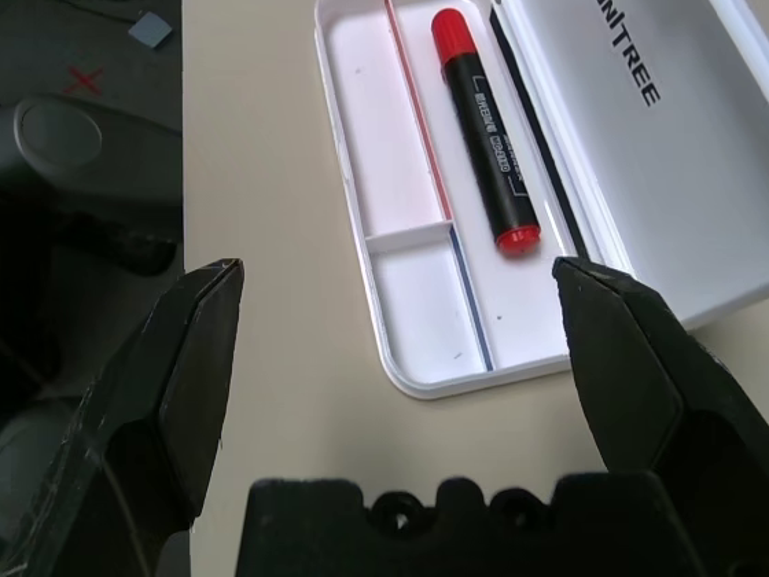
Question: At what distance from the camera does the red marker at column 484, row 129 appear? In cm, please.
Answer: 22.9 centimetres.

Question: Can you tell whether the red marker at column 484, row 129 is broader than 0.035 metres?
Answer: No.

